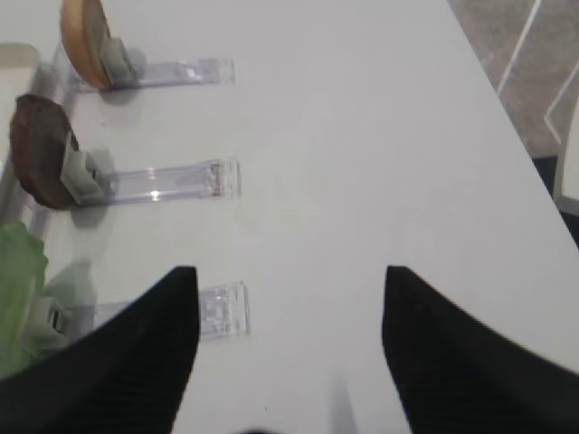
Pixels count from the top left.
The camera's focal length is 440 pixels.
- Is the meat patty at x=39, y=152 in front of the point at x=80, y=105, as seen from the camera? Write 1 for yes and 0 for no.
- 1
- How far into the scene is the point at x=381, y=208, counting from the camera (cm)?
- I'd say 38.7 centimetres.
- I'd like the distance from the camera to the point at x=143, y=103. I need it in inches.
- Close to 18.0 inches.
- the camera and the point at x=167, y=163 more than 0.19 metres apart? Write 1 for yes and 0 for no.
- 1
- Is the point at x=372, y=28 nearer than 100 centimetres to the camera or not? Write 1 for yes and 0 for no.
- 1
